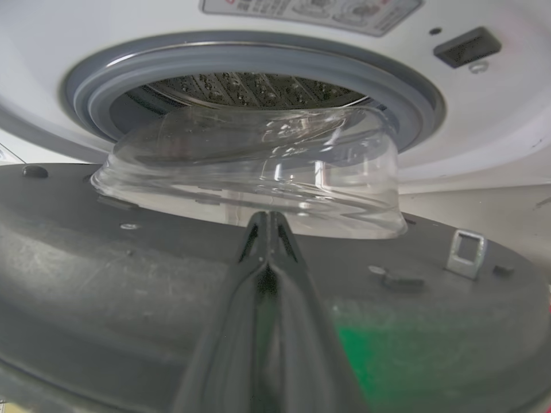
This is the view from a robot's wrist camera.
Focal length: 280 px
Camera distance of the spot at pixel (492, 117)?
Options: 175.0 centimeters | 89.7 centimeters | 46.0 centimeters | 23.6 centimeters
23.6 centimeters

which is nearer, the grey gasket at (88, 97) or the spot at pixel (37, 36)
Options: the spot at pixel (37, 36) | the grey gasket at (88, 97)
the spot at pixel (37, 36)

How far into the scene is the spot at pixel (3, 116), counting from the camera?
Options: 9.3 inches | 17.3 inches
9.3 inches

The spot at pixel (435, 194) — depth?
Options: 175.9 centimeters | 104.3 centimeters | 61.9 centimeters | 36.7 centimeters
61.9 centimeters

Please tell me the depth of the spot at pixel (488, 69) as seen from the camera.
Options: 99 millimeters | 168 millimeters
168 millimeters

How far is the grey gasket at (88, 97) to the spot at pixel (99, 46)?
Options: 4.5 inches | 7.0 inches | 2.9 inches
2.9 inches

